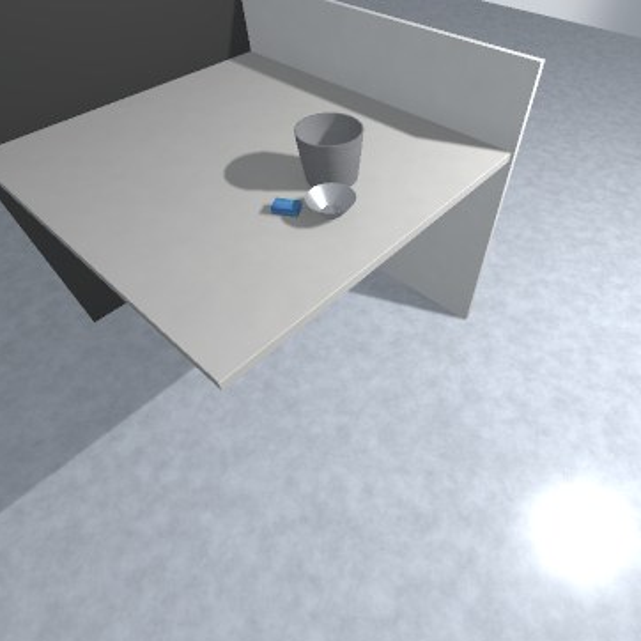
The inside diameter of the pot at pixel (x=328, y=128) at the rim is 171 millimeters.
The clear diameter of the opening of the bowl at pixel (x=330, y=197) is 127 millimeters.
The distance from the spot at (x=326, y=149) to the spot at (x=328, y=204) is 132 millimeters.
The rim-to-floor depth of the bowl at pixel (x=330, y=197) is 42 millimeters.
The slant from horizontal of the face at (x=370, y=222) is 0°.
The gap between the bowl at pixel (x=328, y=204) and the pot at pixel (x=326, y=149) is 25 millimeters.
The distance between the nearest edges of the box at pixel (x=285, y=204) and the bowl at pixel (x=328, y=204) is 27 millimeters.
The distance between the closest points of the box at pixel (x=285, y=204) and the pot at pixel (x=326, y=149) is 86 millimeters.
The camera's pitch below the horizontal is 50°.
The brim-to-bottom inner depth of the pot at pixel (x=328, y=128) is 131 millimeters.
